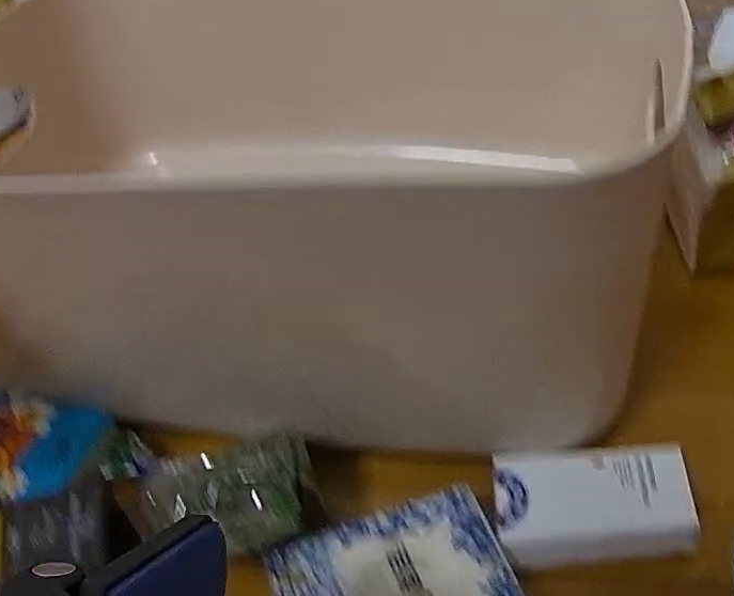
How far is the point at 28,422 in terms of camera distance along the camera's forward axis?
0.271 metres

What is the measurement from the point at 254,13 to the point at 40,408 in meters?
0.210

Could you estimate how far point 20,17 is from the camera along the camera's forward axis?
0.350m

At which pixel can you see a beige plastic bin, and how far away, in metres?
(308,315), 0.209 metres

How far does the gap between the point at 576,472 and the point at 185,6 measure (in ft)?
0.952

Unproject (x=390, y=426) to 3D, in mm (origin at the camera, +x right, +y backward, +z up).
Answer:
(7, -242, -39)

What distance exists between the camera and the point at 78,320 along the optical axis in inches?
9.33

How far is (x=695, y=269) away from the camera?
307mm

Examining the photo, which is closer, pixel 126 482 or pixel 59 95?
pixel 126 482

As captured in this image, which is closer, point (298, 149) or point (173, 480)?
point (173, 480)

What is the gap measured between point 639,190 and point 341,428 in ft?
0.399

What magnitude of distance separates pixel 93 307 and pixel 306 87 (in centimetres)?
19.8

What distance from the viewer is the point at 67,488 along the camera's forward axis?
0.234m

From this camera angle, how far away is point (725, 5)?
52.6cm

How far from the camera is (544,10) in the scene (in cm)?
33.0

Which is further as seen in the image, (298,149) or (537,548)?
(298,149)

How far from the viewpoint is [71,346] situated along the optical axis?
0.819ft

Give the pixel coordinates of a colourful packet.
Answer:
[14, 443]

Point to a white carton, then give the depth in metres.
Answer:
(596, 504), 0.221 metres

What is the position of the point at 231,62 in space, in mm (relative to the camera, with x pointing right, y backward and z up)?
(-71, -390, 119)
